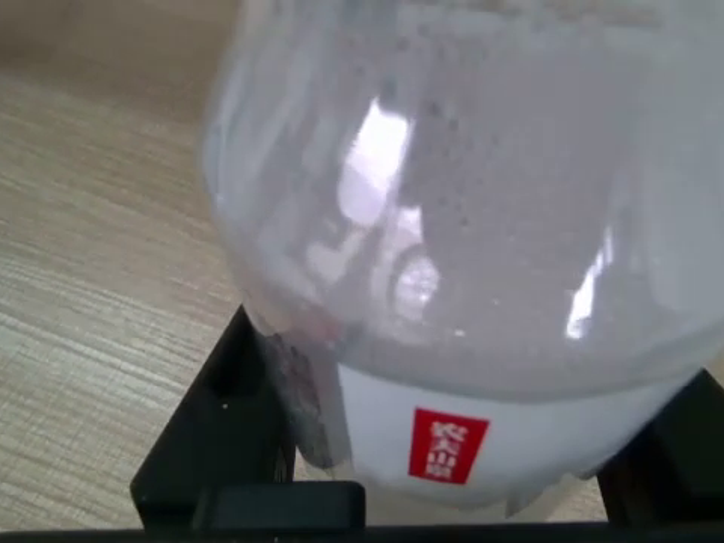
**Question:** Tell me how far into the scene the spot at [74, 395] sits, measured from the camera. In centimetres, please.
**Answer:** 19.5

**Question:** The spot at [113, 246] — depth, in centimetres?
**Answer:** 22.9

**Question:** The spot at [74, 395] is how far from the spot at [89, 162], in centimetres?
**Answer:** 12.1

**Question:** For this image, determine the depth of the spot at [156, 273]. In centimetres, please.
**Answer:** 22.4

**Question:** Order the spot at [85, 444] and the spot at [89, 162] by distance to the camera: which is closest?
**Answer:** spot at [85, 444]

